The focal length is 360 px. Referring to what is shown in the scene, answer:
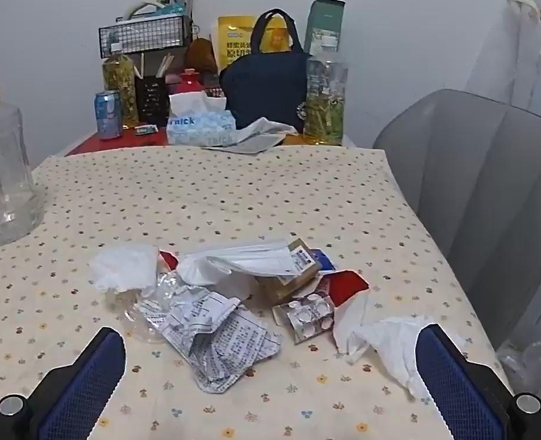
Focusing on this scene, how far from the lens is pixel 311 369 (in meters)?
0.257

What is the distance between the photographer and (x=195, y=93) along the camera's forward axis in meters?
0.694

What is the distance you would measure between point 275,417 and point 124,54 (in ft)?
3.288

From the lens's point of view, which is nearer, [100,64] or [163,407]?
[163,407]

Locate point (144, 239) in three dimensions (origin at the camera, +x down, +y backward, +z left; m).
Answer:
(0.023, -0.411, 0.149)

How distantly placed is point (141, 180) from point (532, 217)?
671mm

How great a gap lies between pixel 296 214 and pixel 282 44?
60.8 centimetres

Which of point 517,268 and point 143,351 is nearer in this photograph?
point 143,351

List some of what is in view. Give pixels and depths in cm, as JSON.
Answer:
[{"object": "grey chair", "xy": [480, 199], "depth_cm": 64.9}, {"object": "brown carton", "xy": [292, 275], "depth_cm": 28.8}, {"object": "crumpled white tissue", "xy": [125, 266], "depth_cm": 29.6}, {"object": "loose white tissue", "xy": [392, 343], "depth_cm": 25.4}]

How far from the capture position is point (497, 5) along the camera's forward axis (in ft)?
3.058

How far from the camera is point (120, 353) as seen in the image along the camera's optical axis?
10.3 centimetres

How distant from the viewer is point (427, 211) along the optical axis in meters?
0.751

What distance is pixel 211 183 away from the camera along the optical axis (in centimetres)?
55.9

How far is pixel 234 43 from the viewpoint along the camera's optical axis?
875mm

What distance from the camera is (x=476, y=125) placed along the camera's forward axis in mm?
669

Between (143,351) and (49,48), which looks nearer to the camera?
(143,351)

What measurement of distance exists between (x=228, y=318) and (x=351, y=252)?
19.3 cm

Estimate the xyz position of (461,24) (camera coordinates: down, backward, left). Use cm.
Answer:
(-67.6, -98.8, -65.7)
